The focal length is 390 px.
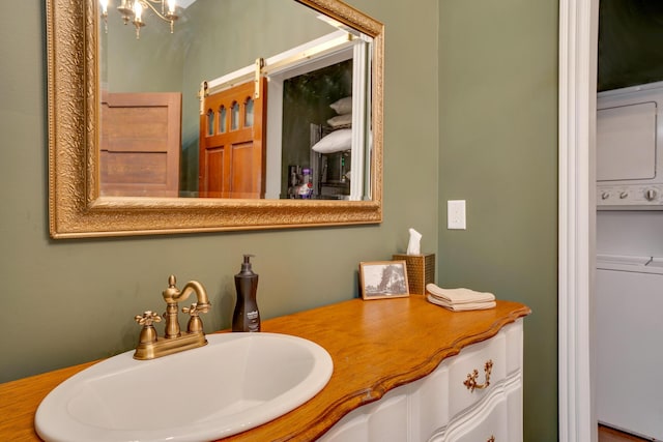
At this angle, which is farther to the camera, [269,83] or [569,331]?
[569,331]

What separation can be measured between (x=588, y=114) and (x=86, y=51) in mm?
1508

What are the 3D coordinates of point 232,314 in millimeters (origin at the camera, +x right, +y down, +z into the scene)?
(-270, 254, 1075)

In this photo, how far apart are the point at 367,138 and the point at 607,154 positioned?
1938mm

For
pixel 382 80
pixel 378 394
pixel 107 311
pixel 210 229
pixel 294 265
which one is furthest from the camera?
pixel 382 80

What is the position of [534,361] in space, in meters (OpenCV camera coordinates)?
(0.77, 0.54, 1.50)

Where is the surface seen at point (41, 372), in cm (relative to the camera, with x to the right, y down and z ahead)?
(-57, 30, 78)

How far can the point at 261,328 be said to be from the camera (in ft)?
3.39

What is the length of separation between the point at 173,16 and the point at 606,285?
2.56 meters

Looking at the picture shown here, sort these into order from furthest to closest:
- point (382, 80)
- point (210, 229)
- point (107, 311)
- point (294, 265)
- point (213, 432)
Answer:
point (382, 80) > point (294, 265) > point (210, 229) > point (107, 311) > point (213, 432)

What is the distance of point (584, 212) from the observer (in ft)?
4.50

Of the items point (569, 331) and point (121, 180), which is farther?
point (569, 331)

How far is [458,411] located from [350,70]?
3.71 feet

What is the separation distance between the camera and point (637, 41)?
234 cm

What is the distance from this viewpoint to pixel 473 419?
104cm

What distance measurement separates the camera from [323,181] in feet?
4.38

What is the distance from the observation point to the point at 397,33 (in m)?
1.57

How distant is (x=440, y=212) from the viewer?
70.1 inches

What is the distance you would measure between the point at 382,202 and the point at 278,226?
509 mm

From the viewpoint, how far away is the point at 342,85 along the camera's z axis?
140cm

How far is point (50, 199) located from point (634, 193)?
9.68ft

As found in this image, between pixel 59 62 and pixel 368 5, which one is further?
pixel 368 5

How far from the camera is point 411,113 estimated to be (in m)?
1.64
